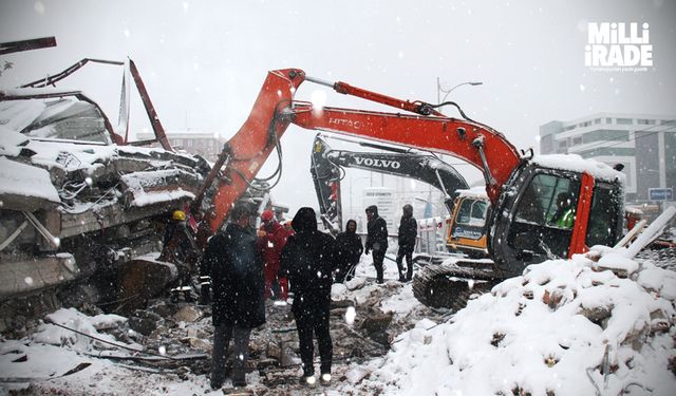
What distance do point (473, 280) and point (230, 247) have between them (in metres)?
4.05

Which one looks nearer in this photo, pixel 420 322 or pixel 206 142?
pixel 420 322

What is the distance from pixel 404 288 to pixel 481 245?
4614mm

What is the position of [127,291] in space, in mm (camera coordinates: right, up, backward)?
(-3107, -1386, -6496)

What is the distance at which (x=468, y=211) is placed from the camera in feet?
42.2

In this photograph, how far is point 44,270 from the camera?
5191mm

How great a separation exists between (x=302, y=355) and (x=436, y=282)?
317 cm

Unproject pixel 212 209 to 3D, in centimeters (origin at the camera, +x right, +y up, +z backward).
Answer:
(-192, -18, -677)

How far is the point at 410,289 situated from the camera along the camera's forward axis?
28.2 feet

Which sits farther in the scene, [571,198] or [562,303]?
[571,198]

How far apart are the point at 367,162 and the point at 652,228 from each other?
23.0 ft

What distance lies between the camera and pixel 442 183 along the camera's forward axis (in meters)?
11.6

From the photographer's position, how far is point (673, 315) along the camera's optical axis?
3.19m

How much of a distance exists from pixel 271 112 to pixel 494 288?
387 centimetres

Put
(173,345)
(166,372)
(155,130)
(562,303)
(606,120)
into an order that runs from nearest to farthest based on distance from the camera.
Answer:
(562,303)
(166,372)
(173,345)
(155,130)
(606,120)

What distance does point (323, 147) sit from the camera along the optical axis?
34.0ft

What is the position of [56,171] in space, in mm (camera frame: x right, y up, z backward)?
(-3526, 331, -5520)

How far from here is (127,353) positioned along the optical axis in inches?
200

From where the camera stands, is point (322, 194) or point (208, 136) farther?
point (208, 136)

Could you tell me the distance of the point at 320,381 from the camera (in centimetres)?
461

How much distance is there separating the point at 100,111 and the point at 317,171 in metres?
4.60

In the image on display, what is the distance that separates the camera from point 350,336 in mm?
6020

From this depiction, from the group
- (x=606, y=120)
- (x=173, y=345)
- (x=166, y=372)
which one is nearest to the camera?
(x=166, y=372)
